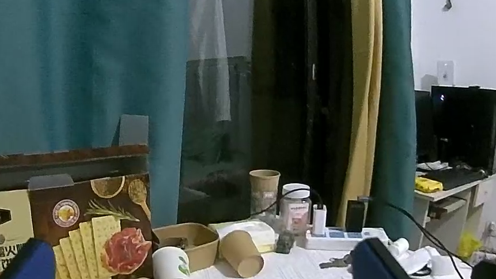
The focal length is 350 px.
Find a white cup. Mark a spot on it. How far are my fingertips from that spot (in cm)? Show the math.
Where the fingertips would meet: at (201, 230), depth ≈ 13.1 cm
White cup: at (169, 261), depth ≈ 58.2 cm
Forward = object depth - fingertip depth = 58.2 - 13.1 = 45.1 cm
Right of the fingertips ≈ -5.5 cm
Down from the fingertips ≈ 17.7 cm
Straight-line distance = √(forward² + right² + down²) = √(45.1² + (-5.5)² + 17.7²) = 48.8 cm
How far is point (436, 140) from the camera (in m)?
1.702
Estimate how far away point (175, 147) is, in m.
0.697
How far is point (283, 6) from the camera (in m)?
1.357
